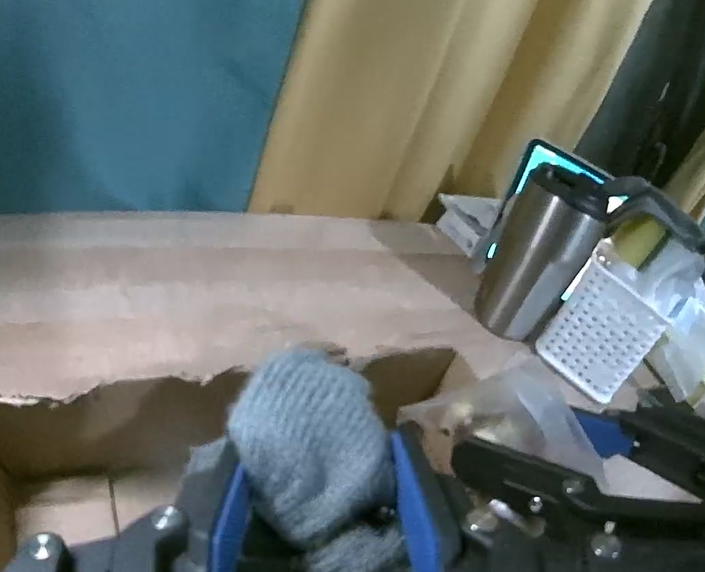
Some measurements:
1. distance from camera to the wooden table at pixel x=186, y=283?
12.7 inches.
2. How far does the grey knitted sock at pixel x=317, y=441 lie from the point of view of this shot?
3.9 inches.
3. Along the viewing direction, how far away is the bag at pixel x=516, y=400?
5.8 inches.
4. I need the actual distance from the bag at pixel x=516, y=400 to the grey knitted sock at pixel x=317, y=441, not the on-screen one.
3.3 inches.
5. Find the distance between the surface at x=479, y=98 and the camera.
19.3 inches.
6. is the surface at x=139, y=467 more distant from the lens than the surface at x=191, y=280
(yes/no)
No.
